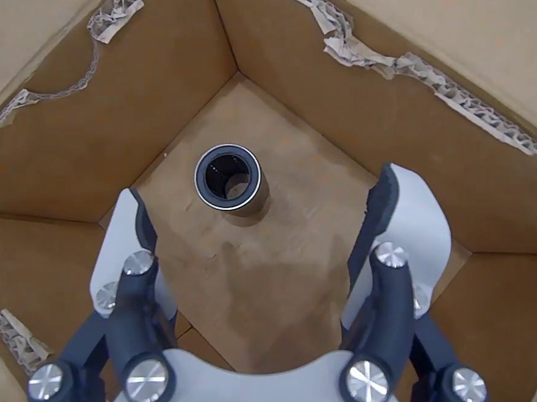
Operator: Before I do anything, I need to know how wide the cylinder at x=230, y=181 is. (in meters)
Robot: Just about 0.054 m.
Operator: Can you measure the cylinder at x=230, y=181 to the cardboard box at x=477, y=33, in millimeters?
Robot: 207 mm
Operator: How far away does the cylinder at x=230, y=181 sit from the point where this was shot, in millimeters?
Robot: The camera is 270 mm from the cylinder at x=230, y=181.
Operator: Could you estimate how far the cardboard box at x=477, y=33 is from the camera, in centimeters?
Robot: It's about 12.3 cm away.
